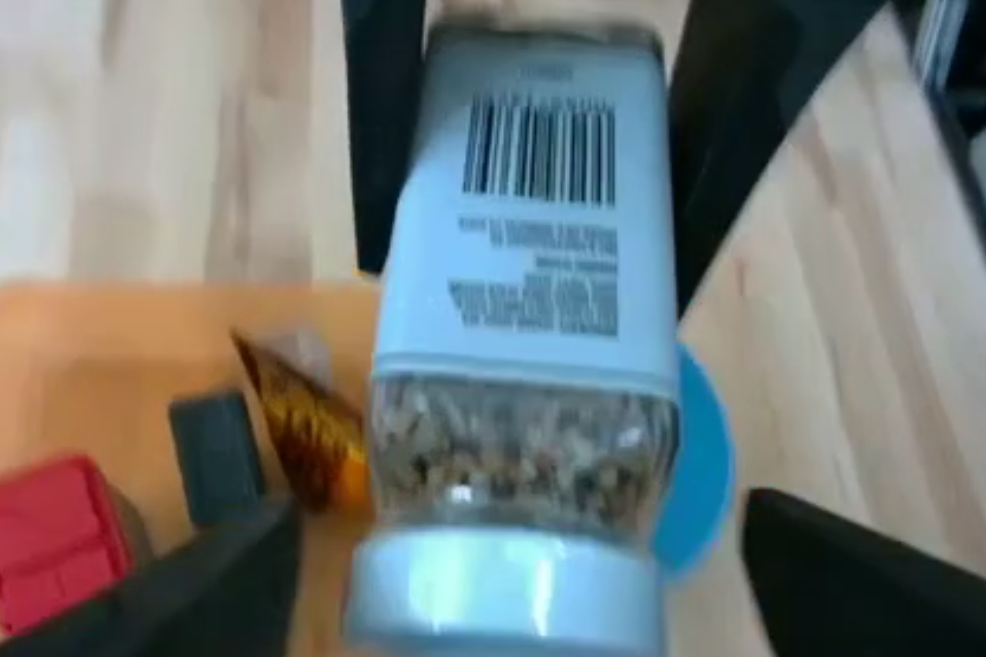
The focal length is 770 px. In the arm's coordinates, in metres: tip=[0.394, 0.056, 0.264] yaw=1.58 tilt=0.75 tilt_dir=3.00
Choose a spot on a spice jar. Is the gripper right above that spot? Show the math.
Spice jar: pixel (523, 402)
Where the gripper would land: (524, 521)
Gap right in the picture ≈ -0.002 m
Gap up in the picture ≈ 0.012 m
Picture right, in the arm's axes = (cos(yaw), sin(yaw)) = (cos(1.58), sin(1.58)) = (-0.009, 1.000)
Picture up, in the arm's axes = (-sin(yaw), cos(yaw)) = (-1.000, -0.009)
Move = gap right × picture right + gap up × picture up = -0.002 × (-0.009, 1.000) + 0.012 × (-1.000, -0.009) = (-0.012, -0.002) m
New position = tip + move = (0.394, 0.056) + (-0.012, -0.002) = (0.382, 0.054) m
Distance to move = √((-0.012)² + (-0.002)²) = 0.012 m
Lined up (within 0.02 m)? 0.012 < 0.02, so yes
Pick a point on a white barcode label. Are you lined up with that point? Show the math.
White barcode label: pixel (537, 157)
Where the gripper would land: (524, 521)
Gap right in the picture ≈ 0.001 m
Gap up in the picture ≈ 0.054 m
Picture right, in the arm's axes = (cos(yaw), sin(yaw)) = (cos(1.58), sin(1.58)) = (-0.009, 1.000)
Picture up, in the arm's axes = (-sin(yaw), cos(yaw)) = (-1.000, -0.009)
Move = gap right × picture right + gap up × picture up = 0.001 × (-0.009, 1.000) + 0.054 × (-1.000, -0.009) = (-0.054, 0.001) m
New position = tip + move = (0.394, 0.056) + (-0.054, 0.001) = (0.340, 0.057) m
Distance to move = √((-0.054)² + 0.001²) = 0.054 m
Lined up (within 0.02 m)? 0.054 ≥ 0.02, so no
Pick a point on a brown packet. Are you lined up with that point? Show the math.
Brown packet: pixel (313, 419)
Where the gripper would land: (524, 521)
Gap right in the picture ≈ -0.043 m
Gap up in the picture ≈ 0.088 m
Picture right, in the arm's axes = (cos(yaw), sin(yaw)) = (cos(1.58), sin(1.58)) = (-0.009, 1.000)
Picture up, in the arm's axes = (-sin(yaw), cos(yaw)) = (-1.000, -0.009)
Move = gap right × picture right + gap up × picture up = -0.043 × (-0.009, 1.000) + 0.088 × (-1.000, -0.009) = (-0.088, -0.044) m
New position = tip + move = (0.394, 0.056) + (-0.088, -0.044) = (0.306, 0.012) m
Distance to move = √((-0.088)² + (-0.044)²) = 0.098 m
Lined up (within 0.02 m)? 0.098 ≥ 0.02, so no
